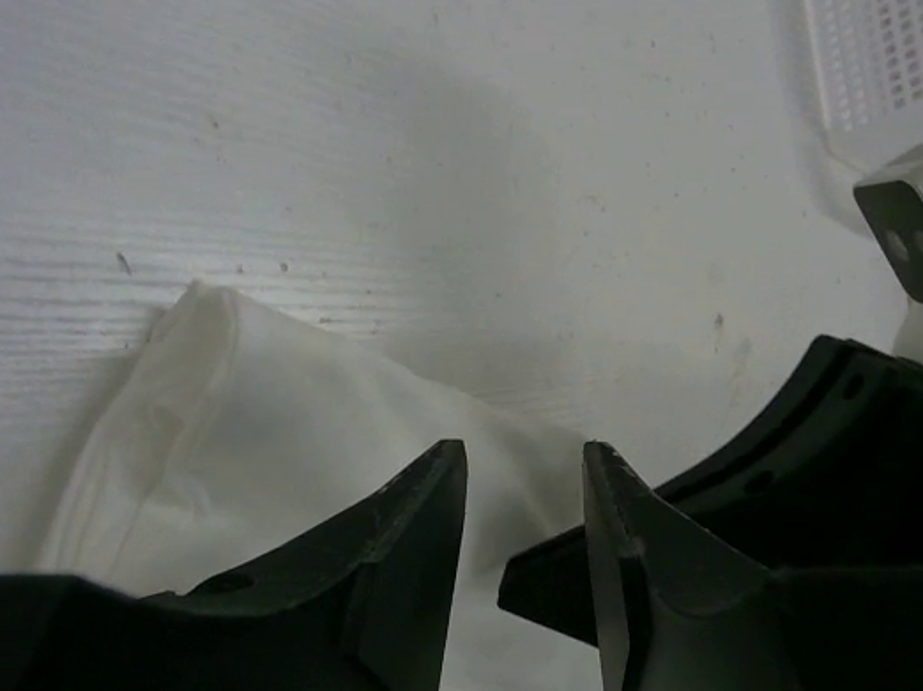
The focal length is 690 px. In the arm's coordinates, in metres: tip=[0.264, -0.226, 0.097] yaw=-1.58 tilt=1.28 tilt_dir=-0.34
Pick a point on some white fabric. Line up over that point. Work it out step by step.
White fabric: at (255, 423)
Going straight down, the gripper lands at: (330, 484)
Offset right in the image ~ -0.025 m
Offset up in the image ~ 0.015 m
Image right, in the arm's axes = (cos(yaw), sin(yaw)) = (cos(-1.58), sin(-1.58)) = (-0.009, -1.000)
Image up, in the arm's axes = (-sin(yaw), cos(yaw)) = (1.000, -0.009)
Move = offset right * image right + offset up * image up = -0.025 * (-0.009, -1.000) + 0.015 * (1.000, -0.009) = (0.015, 0.025) m
Target = tip + move = (0.264, -0.226) + (0.015, 0.025) = (0.279, -0.201) m
Length of the move = sqrt(0.015**2 + 0.025**2) = 0.029 m
Lined up before moving (within 0.02 m)? 0.029 >= 0.02, so no
